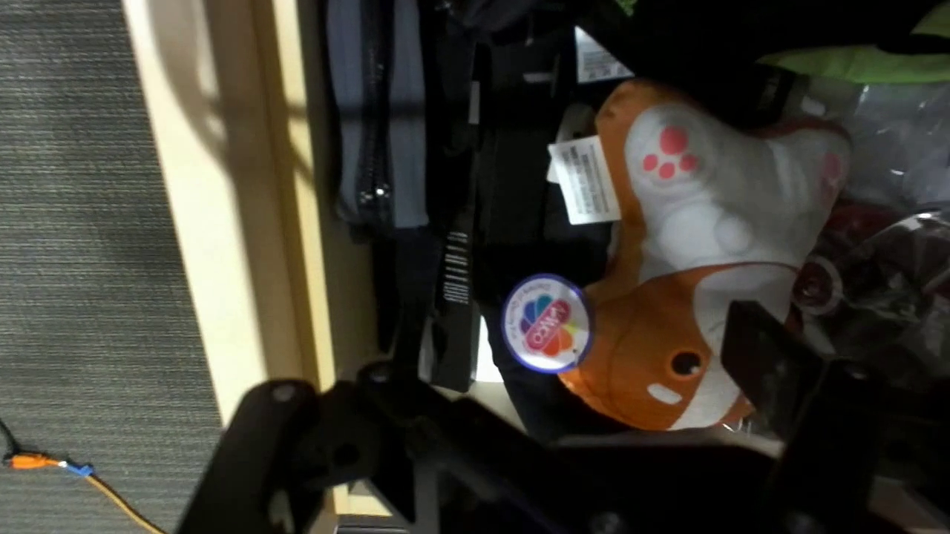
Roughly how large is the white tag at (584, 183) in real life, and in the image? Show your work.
Physical size: about 3.2 cm
Opposite edges: (572, 141), (596, 222)
Apparent size = sqrt((596 - 572)^2 + (222 - 141)^2) = 84 px
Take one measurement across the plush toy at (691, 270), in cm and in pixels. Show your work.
Physical size: about 11.3 cm
Opposite edges: (655, 429), (726, 125)
Apparent size = sqrt((726 - 655)^2 + (429 - 125)^2) = 312 px
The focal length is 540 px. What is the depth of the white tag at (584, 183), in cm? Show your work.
Distance = focal length * physical size / apparent size = 540 * 3.2 / 84 = 20.6 cm
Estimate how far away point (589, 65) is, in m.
0.21
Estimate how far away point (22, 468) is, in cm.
117.5
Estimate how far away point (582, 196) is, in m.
0.21
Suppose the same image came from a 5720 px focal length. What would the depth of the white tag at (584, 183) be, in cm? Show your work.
Distance = focal length * physical size / apparent size = 5720 * 3.2 / 84 = 217.9 cm
